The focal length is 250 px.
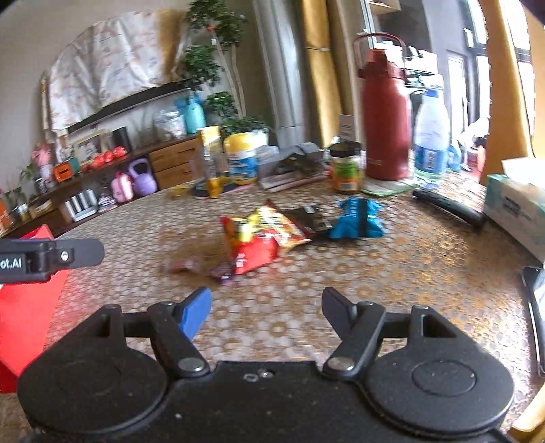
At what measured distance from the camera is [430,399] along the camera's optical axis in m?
0.04

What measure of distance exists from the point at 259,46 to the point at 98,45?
116.6 cm

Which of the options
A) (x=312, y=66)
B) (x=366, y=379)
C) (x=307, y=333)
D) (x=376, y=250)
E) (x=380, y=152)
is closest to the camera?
(x=366, y=379)

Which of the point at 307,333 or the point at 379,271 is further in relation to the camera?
the point at 379,271

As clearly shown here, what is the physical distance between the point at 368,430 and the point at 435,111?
18.90 inches

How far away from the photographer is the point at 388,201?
1.297 ft

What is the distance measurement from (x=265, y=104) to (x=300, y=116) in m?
0.31

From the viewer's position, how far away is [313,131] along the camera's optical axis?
5.118 feet

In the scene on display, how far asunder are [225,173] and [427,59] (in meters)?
1.83

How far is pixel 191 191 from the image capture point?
0.58 meters

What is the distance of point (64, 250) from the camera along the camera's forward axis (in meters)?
0.10

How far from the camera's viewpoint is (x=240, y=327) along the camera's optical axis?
0.782 feet

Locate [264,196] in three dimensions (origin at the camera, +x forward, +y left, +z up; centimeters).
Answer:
(49.3, 0.6, 7.2)

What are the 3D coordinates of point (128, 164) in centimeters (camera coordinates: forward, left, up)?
(152.9, 96.1, 47.3)

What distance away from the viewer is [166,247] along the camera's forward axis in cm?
39.4

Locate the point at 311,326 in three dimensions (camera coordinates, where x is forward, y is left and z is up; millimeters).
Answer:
(226, -41, -87)

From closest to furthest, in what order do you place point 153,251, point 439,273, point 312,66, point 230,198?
point 439,273 < point 153,251 < point 230,198 < point 312,66

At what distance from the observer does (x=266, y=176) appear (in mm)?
556

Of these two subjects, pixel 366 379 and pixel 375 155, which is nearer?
pixel 366 379

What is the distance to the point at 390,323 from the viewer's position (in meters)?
0.08

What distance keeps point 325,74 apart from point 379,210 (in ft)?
4.38

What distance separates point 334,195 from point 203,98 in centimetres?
153.7

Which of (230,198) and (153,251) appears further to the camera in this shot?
(230,198)
